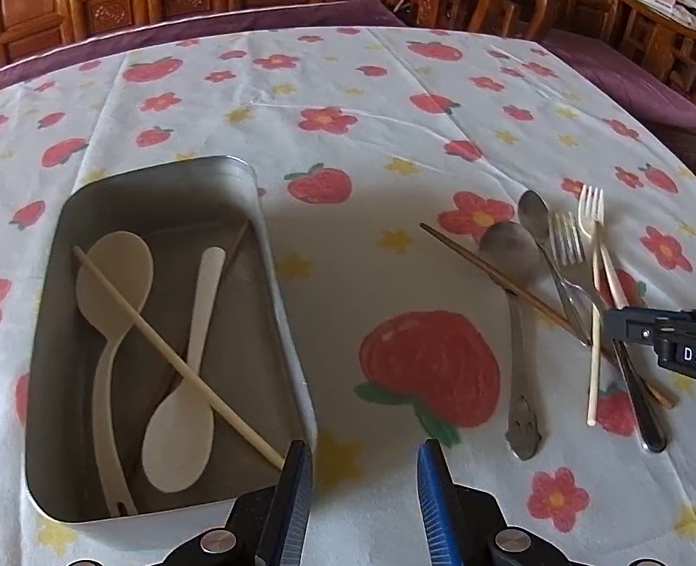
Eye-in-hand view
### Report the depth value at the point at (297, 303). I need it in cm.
27.1cm

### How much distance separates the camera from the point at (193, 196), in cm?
28.8cm

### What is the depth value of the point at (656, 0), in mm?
1211mm

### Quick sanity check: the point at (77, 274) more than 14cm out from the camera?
Yes

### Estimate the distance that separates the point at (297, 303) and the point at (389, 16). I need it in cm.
103.0cm

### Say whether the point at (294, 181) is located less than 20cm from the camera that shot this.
No

